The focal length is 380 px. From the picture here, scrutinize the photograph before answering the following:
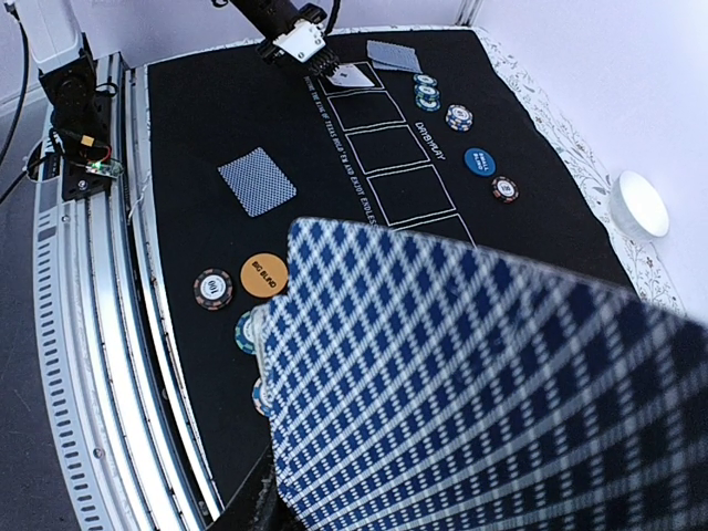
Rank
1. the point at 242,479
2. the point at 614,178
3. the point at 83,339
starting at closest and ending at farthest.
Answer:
the point at 242,479 < the point at 83,339 < the point at 614,178

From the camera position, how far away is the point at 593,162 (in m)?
0.564

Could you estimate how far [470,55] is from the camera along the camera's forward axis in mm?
621

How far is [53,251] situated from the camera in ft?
1.127

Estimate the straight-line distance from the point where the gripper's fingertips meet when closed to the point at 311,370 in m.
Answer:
0.053

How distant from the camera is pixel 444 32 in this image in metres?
0.643

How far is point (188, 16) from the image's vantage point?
506 millimetres

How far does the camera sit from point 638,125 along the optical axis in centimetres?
47.1

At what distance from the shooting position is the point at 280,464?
0.064 m

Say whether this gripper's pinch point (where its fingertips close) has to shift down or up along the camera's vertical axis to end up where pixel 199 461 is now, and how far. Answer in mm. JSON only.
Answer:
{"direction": "down", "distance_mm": 132}

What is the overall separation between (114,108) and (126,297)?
30.3cm

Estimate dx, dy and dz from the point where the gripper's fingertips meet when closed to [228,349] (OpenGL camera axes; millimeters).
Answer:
(-124, -30, -248)

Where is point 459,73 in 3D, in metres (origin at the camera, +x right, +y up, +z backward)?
(0.181, 0.332, -0.587)

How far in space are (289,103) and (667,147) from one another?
58.8 centimetres

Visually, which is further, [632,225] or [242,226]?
[632,225]

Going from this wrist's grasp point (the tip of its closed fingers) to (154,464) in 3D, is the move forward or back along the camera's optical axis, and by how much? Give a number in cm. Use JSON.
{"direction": "forward", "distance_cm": 18.9}

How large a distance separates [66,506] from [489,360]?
42.6 centimetres

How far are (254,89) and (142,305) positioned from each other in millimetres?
335

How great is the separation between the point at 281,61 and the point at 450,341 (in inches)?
18.59

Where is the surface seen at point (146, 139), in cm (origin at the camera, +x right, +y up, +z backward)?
(-28.2, 16.6, -43.5)

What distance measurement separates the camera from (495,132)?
53.5 centimetres

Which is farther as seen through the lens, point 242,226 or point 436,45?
point 436,45

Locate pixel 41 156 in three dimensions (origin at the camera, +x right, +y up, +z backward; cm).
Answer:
(-45.0, 15.2, -39.3)

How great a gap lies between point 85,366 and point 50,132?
30.8 cm

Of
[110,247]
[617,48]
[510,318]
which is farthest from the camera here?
[617,48]

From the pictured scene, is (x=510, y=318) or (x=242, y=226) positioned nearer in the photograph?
(x=510, y=318)

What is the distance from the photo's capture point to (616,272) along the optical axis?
465 millimetres
